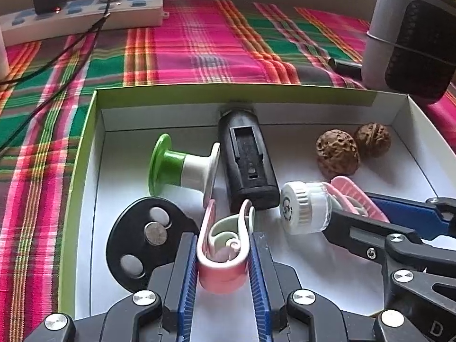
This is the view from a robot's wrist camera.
- To reach the power strip in this image, which way should the white ribbed cap at [305, 203] go vertically?
- up
- To reach where the power strip sits, must the white ribbed cap at [305, 203] move closer to the camera or farther from the camera?
- farther
- The black disc is staying where it is; to get the power strip there, must it go farther from the camera or closer to it?
- closer
- Which horizontal direction does the white ribbed cap at [305, 203] take toward the power strip in this image, right or left?
- left
- In image coordinates, must the black disc move up or down to reach the power strip?
- up
- Across the image, toward the white ribbed cap at [305, 203], which way does the black disc need to go? Left or right?
- right
- Would a finger opening of 5 cm be too small for the white ribbed cap at [305, 203]? Write 1 for yes and 0 for no.
- 0
